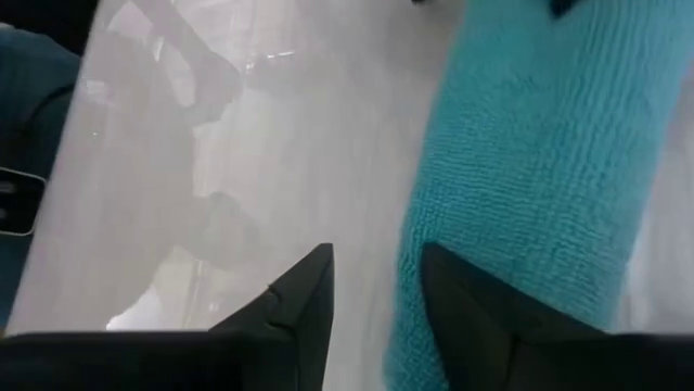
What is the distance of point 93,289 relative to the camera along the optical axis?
0.208 metres

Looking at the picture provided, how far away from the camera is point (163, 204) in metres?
0.200

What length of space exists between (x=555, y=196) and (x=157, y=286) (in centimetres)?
18.9

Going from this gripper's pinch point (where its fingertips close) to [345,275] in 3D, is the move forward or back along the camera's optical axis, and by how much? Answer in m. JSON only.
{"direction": "forward", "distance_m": 0.033}

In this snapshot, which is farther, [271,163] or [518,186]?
[271,163]

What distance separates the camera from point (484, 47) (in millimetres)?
117

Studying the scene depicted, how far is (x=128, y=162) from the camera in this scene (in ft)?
0.739

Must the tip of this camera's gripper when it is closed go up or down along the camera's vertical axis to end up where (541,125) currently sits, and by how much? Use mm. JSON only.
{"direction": "up", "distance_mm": 40}

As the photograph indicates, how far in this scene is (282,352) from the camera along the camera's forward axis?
50 millimetres

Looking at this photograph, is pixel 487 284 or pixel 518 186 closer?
pixel 487 284

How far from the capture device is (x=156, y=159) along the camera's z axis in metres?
0.213

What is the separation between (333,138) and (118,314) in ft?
0.511

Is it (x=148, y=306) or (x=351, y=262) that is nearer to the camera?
(x=351, y=262)

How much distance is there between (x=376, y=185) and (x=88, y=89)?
265 millimetres

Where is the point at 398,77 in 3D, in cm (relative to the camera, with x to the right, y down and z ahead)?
(2.2, -5.3, 15.6)

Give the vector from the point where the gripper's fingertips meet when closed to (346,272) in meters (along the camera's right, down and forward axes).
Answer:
(-0.012, 0.012, 0.033)

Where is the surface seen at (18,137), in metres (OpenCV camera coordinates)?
(-0.246, -0.044, 0.258)

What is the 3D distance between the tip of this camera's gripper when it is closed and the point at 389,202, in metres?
0.037

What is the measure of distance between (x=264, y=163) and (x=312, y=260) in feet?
0.320

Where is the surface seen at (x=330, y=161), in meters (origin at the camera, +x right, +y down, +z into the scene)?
(-0.009, -0.016, 0.160)

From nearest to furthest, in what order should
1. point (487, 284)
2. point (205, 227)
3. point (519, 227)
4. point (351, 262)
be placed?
1. point (487, 284)
2. point (519, 227)
3. point (351, 262)
4. point (205, 227)

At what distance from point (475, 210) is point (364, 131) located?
68mm

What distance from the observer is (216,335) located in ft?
0.115

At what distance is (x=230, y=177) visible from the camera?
0.183 meters

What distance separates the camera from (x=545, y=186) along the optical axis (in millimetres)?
98

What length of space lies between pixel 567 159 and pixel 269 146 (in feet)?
0.428

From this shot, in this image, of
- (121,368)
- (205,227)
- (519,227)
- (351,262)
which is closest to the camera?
(121,368)
